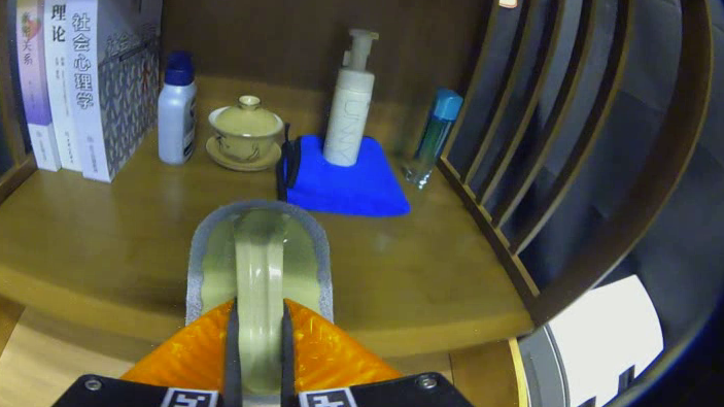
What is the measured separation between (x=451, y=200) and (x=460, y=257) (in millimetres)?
115

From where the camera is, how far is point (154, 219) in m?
0.26

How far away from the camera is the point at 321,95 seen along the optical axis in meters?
0.44

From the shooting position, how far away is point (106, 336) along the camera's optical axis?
174 mm

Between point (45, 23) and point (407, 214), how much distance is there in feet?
1.44

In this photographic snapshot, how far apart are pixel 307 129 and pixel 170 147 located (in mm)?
205

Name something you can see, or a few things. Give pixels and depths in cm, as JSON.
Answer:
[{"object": "saucer", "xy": [254, 166], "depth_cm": 35.7}, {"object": "bench", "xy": [85, 240], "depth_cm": 21.3}, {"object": "blue cap", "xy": [179, 65], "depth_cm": 26.8}, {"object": "pump bottle", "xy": [350, 100], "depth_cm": 36.3}, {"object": "blue cloth", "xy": [346, 189], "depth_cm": 36.1}, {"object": "slim blue-capped bottle", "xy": [436, 132], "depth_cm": 40.7}]

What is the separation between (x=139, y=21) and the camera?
0.799 feet

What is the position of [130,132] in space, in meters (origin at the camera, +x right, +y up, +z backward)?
(-0.256, 0.088, -0.305)

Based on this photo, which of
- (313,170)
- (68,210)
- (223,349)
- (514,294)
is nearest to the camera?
(223,349)

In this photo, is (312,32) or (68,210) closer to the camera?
(68,210)

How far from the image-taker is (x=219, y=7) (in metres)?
0.32

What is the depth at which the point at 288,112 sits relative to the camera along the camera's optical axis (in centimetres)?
44.4

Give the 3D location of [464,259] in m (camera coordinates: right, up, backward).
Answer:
(0.114, -0.069, -0.349)

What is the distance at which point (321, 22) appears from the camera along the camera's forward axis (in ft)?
1.21

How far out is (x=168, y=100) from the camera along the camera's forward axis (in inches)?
10.94

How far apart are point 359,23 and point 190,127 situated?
0.26 metres

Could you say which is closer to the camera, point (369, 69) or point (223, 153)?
point (223, 153)
